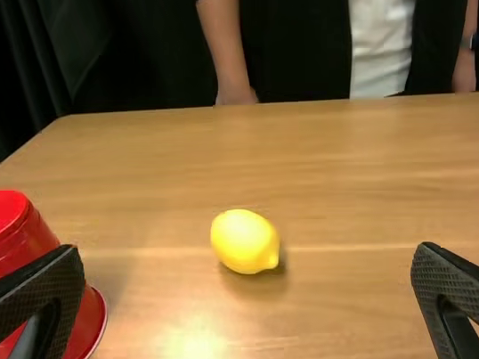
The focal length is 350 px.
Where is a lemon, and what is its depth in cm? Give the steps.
Location: (244, 239)
Edges: (211, 241), (279, 241)
Size in pixels = 279 − 211 = 68 px
True size ≈ 5.6 cm
Depth = focal length × true size ÷ size in pixels = 350 × 5.6 ÷ 68 = 28.8 cm
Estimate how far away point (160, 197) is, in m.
0.400
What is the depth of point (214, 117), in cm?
58.7
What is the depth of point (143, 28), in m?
0.636
